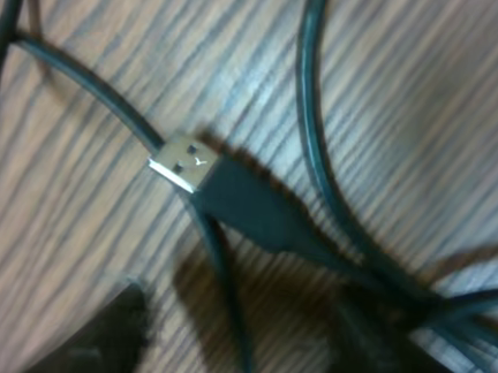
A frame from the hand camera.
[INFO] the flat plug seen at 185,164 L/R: left
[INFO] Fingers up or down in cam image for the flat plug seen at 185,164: up
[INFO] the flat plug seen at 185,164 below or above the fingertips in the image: above
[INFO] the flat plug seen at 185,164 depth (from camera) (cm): 10
